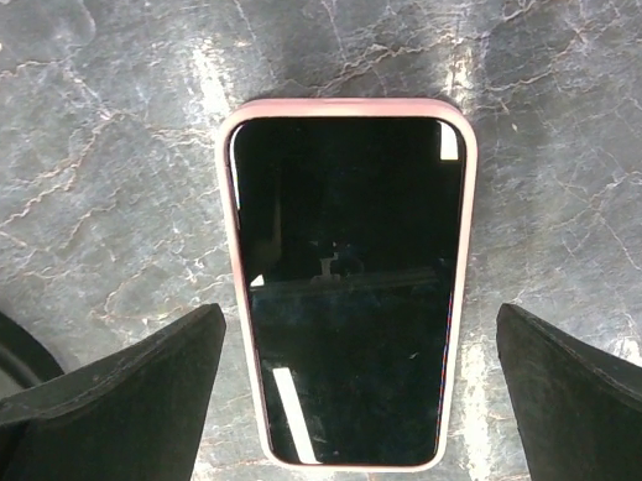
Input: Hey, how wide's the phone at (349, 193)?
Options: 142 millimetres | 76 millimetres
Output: 76 millimetres
